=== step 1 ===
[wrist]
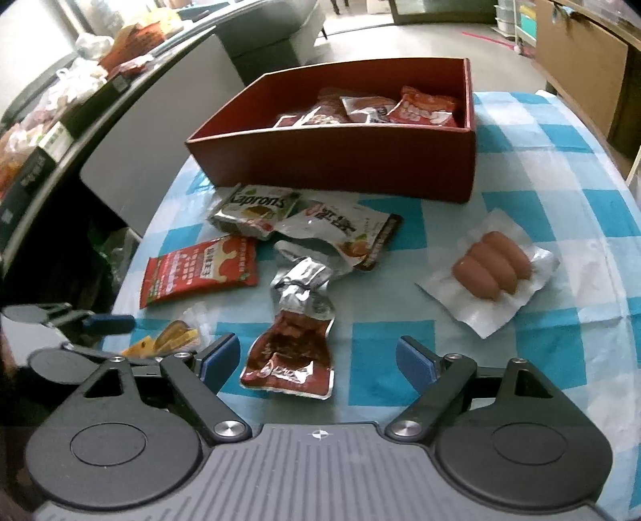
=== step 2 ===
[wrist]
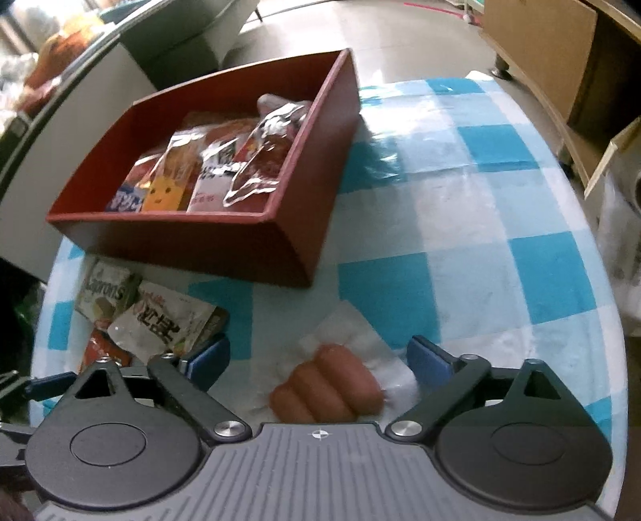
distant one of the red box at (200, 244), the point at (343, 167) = the point at (343, 167)
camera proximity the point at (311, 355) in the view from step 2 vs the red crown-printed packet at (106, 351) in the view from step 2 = the point at (311, 355) in the view from step 2
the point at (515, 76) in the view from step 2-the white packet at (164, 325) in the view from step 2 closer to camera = the white packet at (164, 325) in the view from step 2
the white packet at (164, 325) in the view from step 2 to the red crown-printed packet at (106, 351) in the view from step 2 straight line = 2.9in
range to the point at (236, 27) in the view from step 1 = 25.3in
